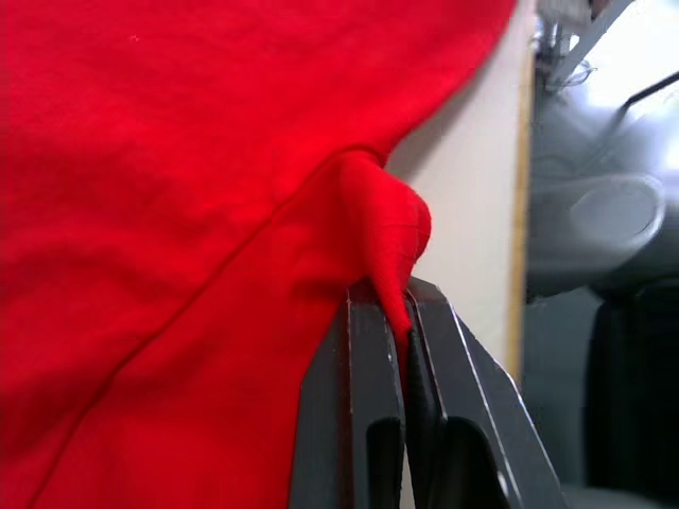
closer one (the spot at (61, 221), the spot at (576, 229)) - The spot at (61, 221).
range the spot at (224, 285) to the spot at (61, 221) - 4.6 cm.
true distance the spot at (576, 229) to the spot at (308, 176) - 28.6 cm.
